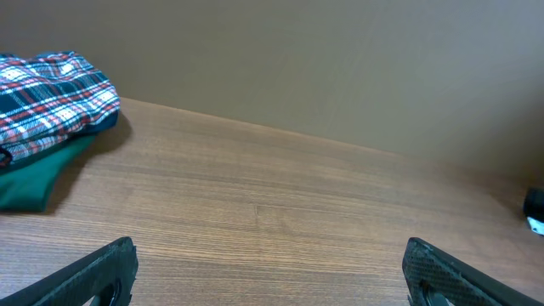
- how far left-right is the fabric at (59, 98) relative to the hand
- 27.7cm to the left
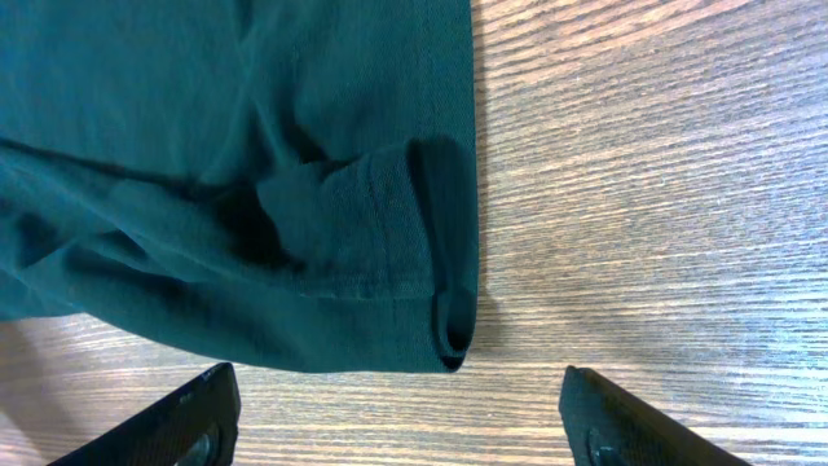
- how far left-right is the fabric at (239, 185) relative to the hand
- 7.3cm to the left
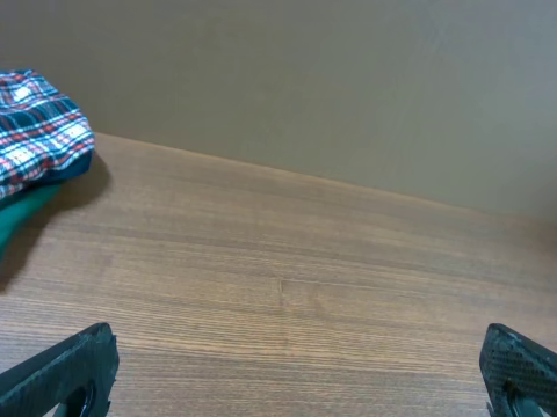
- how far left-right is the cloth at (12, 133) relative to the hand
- 27.7cm to the left
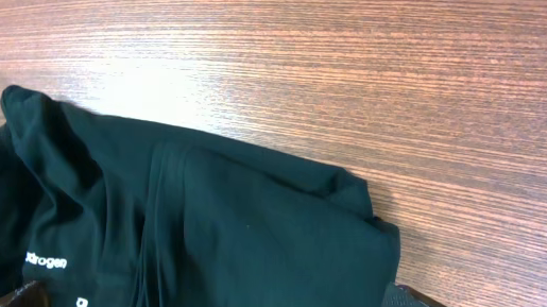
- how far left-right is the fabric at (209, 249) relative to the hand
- 1.0cm to the left
